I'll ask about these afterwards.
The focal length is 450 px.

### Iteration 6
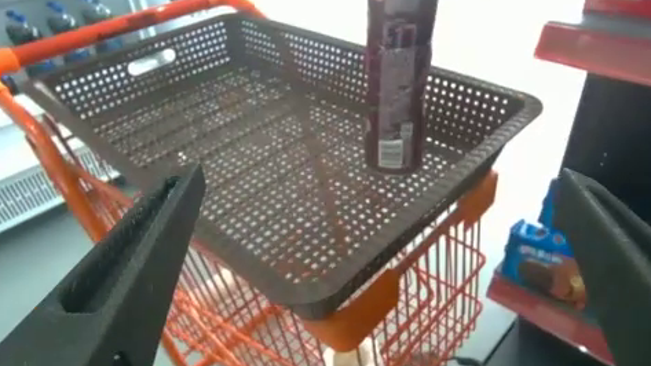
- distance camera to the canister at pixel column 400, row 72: 423 millimeters

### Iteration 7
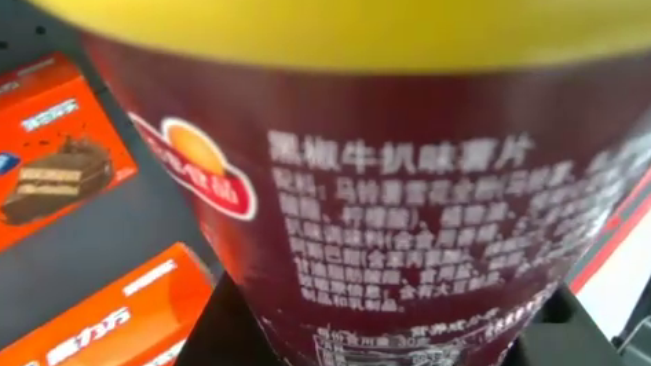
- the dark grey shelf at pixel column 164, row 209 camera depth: 353 millimeters
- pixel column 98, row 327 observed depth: 181 millimeters
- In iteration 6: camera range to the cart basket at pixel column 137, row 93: 672 millimeters
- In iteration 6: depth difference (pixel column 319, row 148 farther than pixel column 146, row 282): 455 millimeters
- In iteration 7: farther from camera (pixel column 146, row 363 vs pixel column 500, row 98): pixel column 146, row 363
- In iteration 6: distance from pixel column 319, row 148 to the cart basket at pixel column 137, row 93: 305 millimeters
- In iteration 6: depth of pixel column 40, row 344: 74 millimeters
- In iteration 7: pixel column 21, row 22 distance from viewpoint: 303 millimeters
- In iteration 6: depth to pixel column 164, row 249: 105 millimeters
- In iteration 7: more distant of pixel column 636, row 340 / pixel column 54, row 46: pixel column 636, row 340
